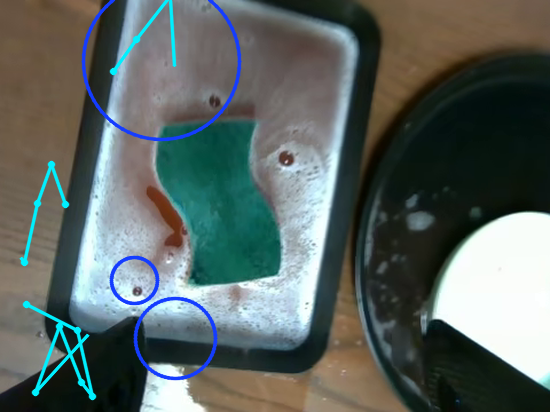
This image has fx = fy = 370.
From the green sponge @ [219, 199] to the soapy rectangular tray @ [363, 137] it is 12.8 centimeters.
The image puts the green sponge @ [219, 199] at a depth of 26.2 centimeters.
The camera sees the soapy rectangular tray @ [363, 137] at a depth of 30.1 centimeters.
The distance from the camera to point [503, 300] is 33.5 centimeters.
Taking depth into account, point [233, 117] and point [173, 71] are 5.2 centimeters apart.
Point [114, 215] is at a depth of 26.3 centimeters.
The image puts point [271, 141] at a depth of 28.4 centimeters.
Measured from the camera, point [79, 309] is 26.1 centimeters away.
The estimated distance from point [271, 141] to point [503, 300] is 25.8 centimeters.
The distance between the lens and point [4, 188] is 25.6 centimeters.
